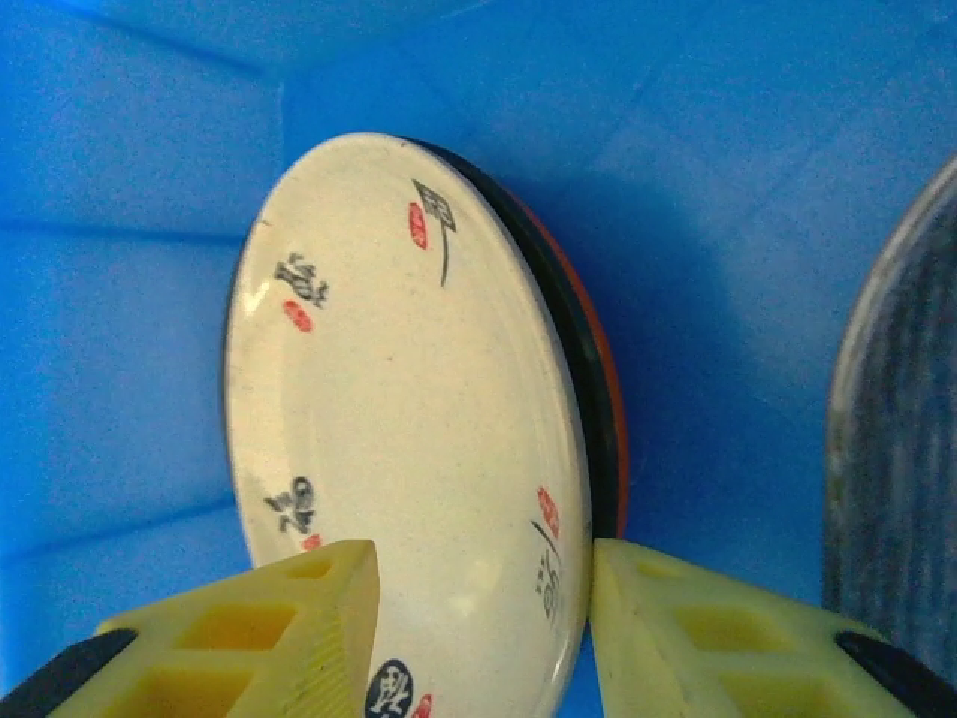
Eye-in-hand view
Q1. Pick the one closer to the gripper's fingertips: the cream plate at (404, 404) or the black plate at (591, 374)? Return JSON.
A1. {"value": "black plate"}

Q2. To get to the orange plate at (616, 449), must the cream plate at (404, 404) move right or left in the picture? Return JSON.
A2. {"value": "right"}

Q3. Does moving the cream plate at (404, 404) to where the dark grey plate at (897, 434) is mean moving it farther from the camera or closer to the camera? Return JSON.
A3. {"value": "closer"}

